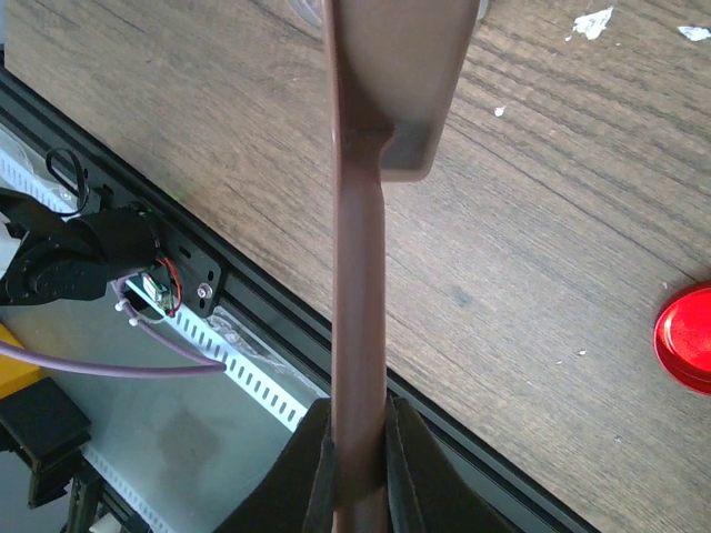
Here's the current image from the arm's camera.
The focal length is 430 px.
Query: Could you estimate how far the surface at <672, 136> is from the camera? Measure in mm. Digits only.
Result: 216
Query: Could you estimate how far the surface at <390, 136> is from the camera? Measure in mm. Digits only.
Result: 102
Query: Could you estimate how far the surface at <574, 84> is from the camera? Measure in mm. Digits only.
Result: 229
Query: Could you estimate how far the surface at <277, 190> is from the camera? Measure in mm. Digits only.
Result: 343
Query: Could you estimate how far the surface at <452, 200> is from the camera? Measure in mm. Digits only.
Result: 279
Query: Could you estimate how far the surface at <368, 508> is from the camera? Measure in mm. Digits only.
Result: 75
